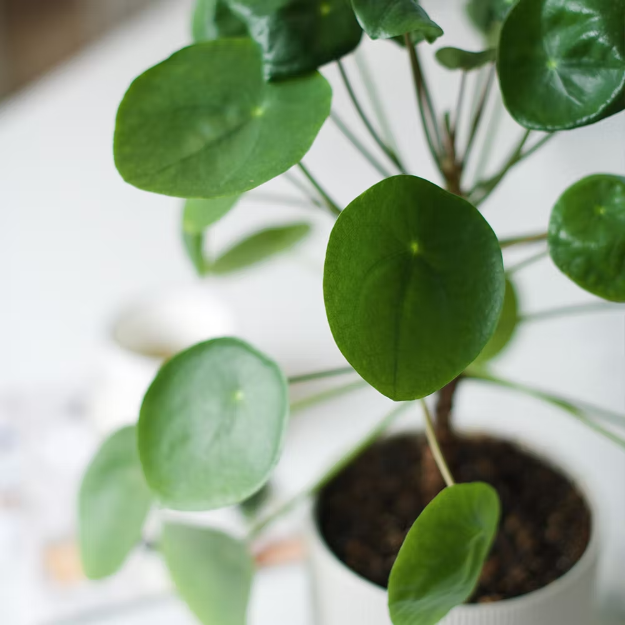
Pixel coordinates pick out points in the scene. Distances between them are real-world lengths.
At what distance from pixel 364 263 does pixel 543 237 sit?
0.18 meters

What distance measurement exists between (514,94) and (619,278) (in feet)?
0.36

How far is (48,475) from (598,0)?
2.46ft

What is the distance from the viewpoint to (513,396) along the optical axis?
90 centimetres

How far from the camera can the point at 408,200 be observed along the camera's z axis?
341mm

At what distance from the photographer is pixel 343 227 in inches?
12.7

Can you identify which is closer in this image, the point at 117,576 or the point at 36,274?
the point at 117,576

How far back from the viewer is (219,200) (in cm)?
45

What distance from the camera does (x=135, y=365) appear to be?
75 cm

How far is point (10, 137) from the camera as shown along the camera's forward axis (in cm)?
132

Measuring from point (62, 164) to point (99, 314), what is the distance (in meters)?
0.33

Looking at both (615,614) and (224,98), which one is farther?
(615,614)

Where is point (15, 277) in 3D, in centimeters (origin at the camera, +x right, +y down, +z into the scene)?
(-45, -5, 114)

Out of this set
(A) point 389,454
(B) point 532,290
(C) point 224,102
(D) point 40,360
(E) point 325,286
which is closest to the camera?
(E) point 325,286

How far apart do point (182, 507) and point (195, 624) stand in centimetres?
35

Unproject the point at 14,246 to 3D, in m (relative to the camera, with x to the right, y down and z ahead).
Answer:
(-0.47, -0.10, 1.17)

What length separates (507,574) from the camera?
0.54 m

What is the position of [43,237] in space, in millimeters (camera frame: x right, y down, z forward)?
(-425, -118, 1184)

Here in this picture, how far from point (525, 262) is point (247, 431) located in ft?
0.71

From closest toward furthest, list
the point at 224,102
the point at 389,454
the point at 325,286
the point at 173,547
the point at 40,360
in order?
the point at 325,286
the point at 224,102
the point at 173,547
the point at 389,454
the point at 40,360

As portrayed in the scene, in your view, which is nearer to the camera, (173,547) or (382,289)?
(382,289)

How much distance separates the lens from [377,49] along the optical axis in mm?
793

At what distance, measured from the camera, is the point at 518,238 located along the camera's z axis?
0.48m
